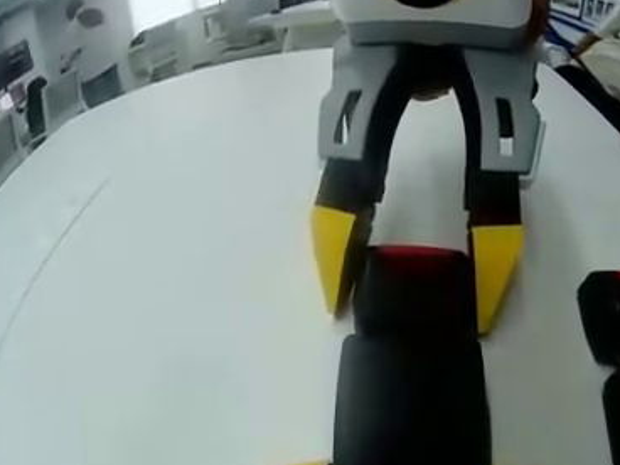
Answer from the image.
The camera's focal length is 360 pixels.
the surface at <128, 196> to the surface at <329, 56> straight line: 41.4 cm
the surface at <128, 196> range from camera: 30.1 cm
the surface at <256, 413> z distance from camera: 13.3 cm
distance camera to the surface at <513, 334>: 13.6 cm
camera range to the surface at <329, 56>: 56.1 cm
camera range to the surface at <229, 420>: 13.3 cm
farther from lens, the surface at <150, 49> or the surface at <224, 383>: The surface at <150, 49>
